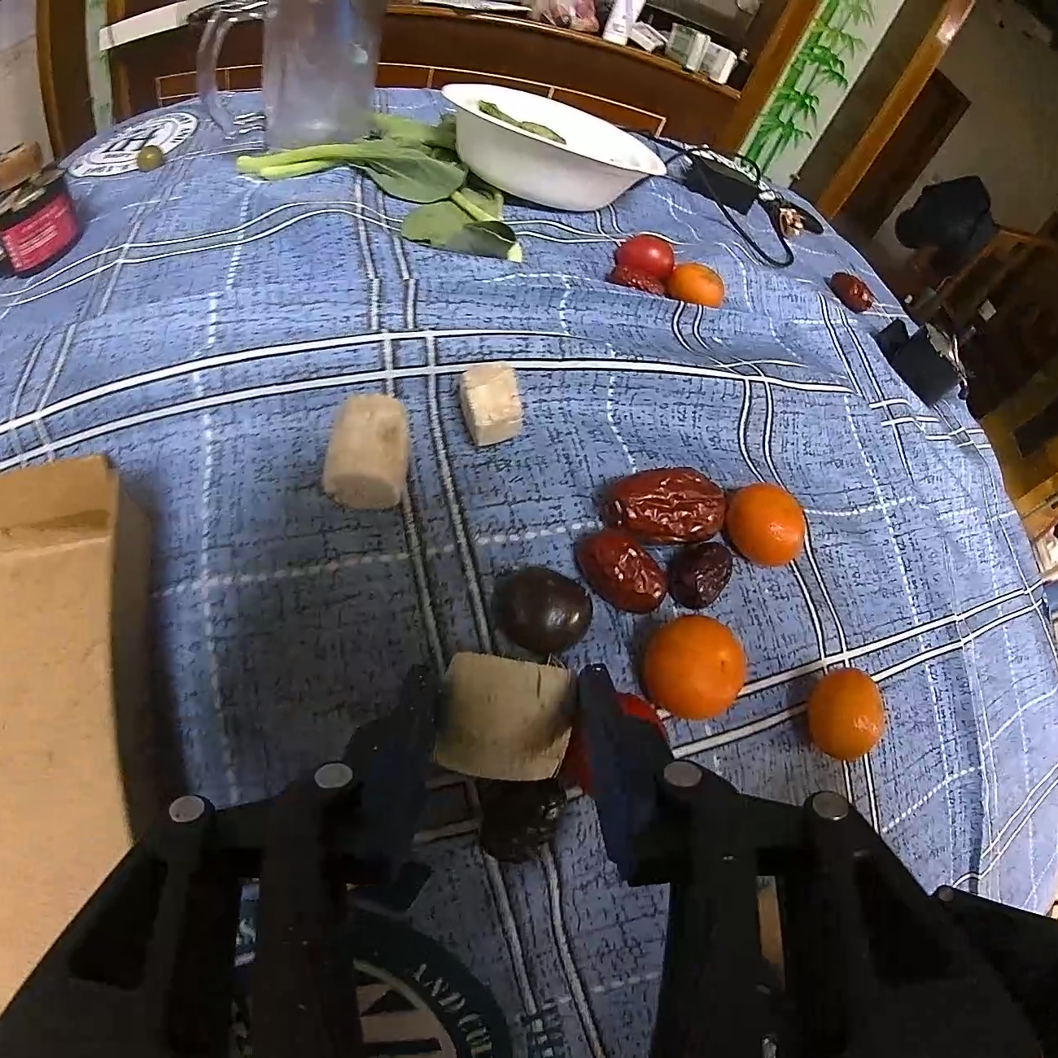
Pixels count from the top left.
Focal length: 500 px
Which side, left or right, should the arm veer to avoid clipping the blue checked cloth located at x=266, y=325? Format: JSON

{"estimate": "right"}

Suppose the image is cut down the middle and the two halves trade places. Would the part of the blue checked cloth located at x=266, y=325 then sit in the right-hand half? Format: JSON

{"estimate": "yes"}

